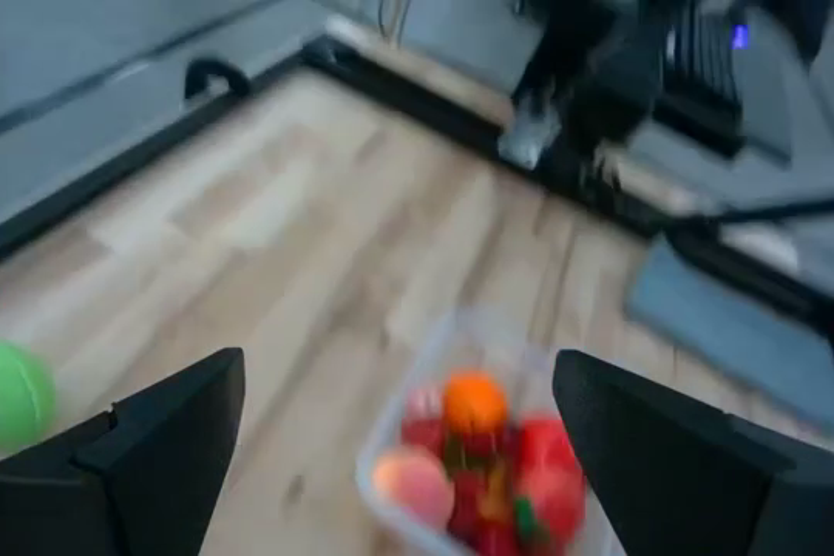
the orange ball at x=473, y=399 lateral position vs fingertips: 7.4cm right
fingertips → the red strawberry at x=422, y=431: 25.5cm
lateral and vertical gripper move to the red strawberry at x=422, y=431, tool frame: 3.5cm right; 16.1cm down
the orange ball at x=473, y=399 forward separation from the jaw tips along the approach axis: 21.6cm
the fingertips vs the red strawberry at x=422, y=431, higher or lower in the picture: higher
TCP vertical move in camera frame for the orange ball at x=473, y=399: down
